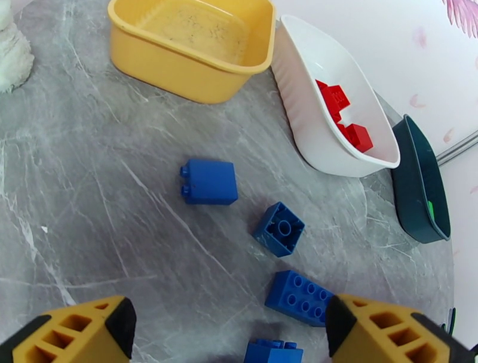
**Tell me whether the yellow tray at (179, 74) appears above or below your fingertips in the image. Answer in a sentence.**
In the image, the yellow tray at (179, 74) is above the fingertips.

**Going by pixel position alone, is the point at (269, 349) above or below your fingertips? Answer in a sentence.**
The point at (269, 349) appears below the fingertips in the picture.

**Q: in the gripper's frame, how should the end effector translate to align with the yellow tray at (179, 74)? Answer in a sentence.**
45 mm to the left and 80 mm up should do it.

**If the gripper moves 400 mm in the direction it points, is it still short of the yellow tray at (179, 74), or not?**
No.

